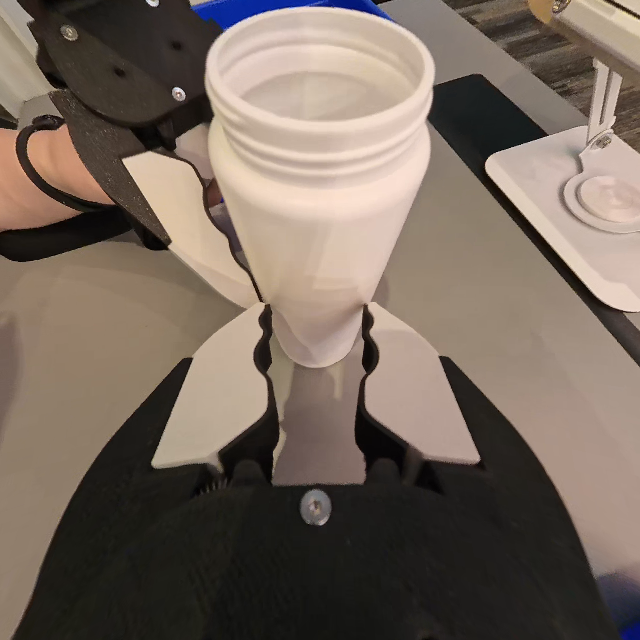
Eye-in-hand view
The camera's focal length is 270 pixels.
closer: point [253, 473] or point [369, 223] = point [253, 473]
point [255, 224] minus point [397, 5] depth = -41 cm
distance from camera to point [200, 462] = 6 cm
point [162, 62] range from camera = 12 cm
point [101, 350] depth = 27 cm
